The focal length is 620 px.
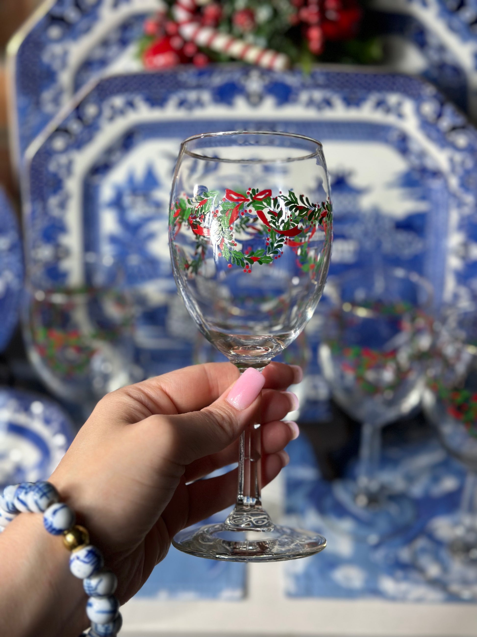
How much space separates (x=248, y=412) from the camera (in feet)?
1.32

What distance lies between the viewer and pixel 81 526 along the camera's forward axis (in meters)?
0.33

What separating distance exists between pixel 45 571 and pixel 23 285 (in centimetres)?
60

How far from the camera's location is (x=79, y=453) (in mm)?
352

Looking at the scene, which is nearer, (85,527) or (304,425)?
(85,527)

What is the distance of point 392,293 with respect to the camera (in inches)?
32.0

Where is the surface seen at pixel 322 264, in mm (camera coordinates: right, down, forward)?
(52, -33, 380)

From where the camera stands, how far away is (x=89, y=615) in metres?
0.33

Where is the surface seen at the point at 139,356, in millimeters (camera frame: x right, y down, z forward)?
(-140, 53, 873)

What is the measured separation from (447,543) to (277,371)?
1.12ft

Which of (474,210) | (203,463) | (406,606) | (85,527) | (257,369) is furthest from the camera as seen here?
(474,210)

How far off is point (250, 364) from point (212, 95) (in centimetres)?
52

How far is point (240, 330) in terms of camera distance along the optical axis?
389 mm

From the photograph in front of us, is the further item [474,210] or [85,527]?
[474,210]

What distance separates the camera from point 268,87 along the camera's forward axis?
0.80 m

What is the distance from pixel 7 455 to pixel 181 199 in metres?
0.54

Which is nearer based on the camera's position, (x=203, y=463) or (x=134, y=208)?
(x=203, y=463)

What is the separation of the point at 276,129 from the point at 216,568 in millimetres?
534

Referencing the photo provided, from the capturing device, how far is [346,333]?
744mm

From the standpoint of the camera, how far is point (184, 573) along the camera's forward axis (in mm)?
612

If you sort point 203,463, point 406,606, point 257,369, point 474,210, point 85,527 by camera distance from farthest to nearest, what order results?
point 474,210 → point 406,606 → point 203,463 → point 257,369 → point 85,527

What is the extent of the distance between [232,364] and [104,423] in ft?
0.36

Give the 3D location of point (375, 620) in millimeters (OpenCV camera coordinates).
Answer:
(123, 270, 555)
